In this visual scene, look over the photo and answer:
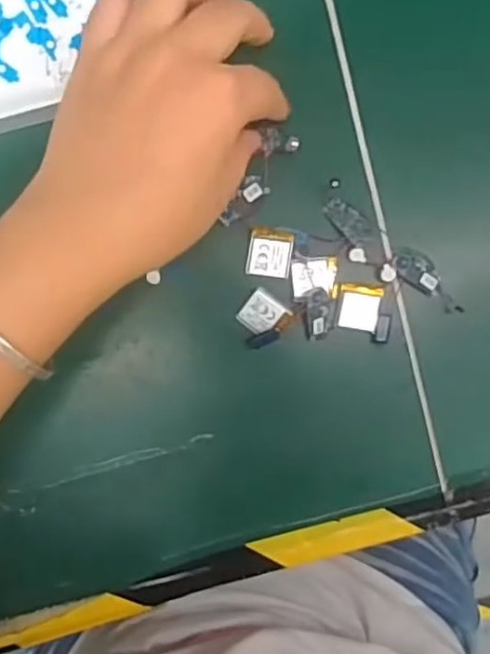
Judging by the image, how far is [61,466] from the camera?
1.103 feet

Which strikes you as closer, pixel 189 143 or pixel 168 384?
pixel 189 143

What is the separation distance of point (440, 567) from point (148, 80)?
0.402 metres

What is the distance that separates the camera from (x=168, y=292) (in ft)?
1.109

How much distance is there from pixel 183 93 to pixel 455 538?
1.328 ft

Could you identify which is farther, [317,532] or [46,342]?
[317,532]

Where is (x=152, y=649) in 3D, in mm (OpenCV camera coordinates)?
(-56, 198, 379)

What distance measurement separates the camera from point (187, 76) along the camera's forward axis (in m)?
0.254

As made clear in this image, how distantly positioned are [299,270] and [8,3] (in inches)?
7.49

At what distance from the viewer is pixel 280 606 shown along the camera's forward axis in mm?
409

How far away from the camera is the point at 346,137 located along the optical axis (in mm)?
341

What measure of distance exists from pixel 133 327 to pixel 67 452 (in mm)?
76

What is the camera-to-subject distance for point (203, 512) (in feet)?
1.148

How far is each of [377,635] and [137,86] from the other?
14.03 inches

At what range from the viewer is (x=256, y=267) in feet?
1.088

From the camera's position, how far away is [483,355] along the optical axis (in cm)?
49.0

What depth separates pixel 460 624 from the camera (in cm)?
50.5

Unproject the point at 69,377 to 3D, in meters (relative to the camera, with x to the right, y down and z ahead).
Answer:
(-0.093, 0.027, 0.339)

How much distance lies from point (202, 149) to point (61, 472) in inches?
7.21

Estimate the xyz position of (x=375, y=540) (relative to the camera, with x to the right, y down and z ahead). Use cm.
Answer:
(6.9, 11.3, 33.9)
